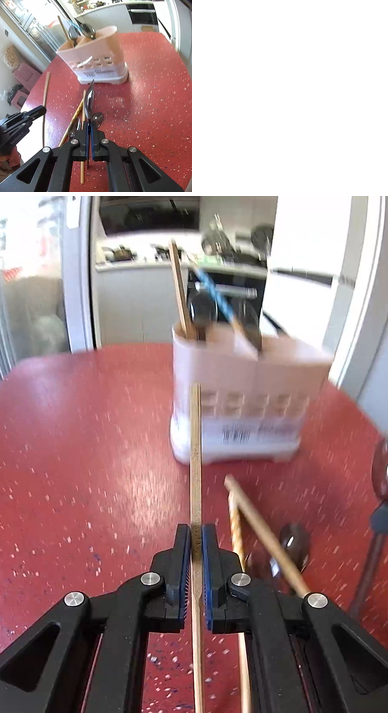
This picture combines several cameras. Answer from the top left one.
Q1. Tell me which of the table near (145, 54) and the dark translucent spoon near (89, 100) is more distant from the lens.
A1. the table

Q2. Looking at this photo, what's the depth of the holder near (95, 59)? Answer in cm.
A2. 19.0 centimetres

